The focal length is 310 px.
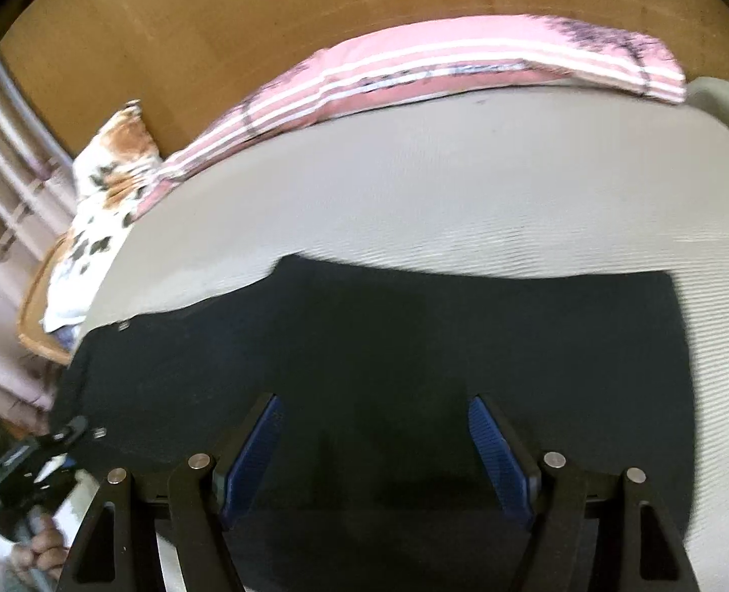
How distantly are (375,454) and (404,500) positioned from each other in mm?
28

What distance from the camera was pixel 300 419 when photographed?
0.540ft

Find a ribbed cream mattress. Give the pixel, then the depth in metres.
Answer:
(478, 184), 0.231 metres

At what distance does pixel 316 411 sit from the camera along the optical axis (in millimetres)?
165

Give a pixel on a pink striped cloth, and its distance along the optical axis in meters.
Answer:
[428,74], 0.308 meters

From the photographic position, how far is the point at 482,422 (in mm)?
95

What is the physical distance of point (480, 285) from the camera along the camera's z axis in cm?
17.7

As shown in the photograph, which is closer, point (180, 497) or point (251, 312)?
point (180, 497)

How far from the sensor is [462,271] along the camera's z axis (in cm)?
19.4

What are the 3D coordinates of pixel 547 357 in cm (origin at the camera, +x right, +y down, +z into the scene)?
(9.6, 3.1, 14.1)

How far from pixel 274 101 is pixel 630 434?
0.525 metres

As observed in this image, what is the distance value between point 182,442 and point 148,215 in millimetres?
565

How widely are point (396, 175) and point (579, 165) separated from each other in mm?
170

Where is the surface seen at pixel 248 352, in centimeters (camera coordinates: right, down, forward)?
(-8.2, 3.9, 20.8)

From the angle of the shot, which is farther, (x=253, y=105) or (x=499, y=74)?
(x=253, y=105)

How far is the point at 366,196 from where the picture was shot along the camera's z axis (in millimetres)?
270

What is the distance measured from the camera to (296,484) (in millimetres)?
141

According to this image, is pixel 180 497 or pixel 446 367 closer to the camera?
pixel 180 497

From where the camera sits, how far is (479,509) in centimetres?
11.1
